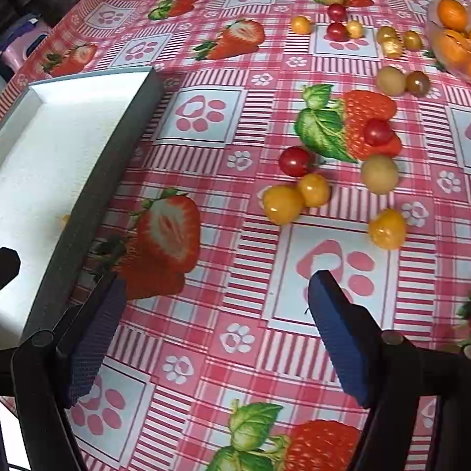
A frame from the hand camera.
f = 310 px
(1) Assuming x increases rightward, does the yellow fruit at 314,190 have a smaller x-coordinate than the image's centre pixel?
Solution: No
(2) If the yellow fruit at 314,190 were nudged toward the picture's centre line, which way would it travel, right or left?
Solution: Left
